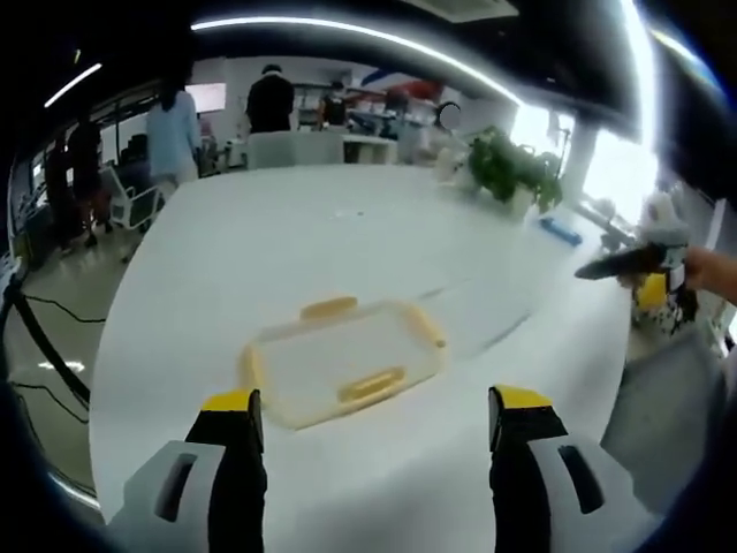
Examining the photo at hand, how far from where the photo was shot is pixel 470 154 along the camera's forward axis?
2.432ft

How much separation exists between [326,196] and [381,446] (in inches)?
23.02

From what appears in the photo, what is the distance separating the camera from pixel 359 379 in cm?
20.9

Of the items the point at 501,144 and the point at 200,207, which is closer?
the point at 200,207

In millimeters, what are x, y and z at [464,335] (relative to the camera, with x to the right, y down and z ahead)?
(104, 69, 270)

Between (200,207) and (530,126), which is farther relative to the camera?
(530,126)

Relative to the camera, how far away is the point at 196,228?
39.9cm

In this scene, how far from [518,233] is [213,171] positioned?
389.2 cm

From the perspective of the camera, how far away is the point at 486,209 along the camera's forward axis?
0.75 meters

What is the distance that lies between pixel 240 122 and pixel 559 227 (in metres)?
4.64

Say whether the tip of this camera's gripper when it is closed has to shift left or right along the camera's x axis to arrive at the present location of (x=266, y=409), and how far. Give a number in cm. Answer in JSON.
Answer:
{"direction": "left", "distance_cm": 8.9}

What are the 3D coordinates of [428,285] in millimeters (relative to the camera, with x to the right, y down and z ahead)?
(75, 12, 342)

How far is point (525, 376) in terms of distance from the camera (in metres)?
0.22

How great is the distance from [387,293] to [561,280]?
0.40 m

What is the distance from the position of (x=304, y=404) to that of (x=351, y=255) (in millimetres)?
247

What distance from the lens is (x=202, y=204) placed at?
1.672 ft

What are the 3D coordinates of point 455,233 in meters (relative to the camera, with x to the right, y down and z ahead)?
(0.175, -0.096, 0.515)

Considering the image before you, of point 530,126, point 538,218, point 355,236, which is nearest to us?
point 355,236

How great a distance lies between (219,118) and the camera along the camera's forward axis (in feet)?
9.37

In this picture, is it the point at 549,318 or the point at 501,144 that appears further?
the point at 501,144

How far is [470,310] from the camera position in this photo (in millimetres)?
308

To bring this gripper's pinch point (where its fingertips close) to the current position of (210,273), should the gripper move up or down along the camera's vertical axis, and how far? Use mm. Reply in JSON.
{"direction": "up", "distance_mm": 55}

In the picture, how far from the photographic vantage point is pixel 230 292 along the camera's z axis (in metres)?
0.27

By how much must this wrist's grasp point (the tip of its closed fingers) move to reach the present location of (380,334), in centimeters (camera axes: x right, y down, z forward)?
(0.7, 1.1, 13.3)

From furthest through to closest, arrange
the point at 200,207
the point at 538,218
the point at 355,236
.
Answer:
the point at 538,218, the point at 200,207, the point at 355,236

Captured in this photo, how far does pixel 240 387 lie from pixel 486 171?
87.9 cm

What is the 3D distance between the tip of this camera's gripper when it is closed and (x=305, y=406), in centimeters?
9.7
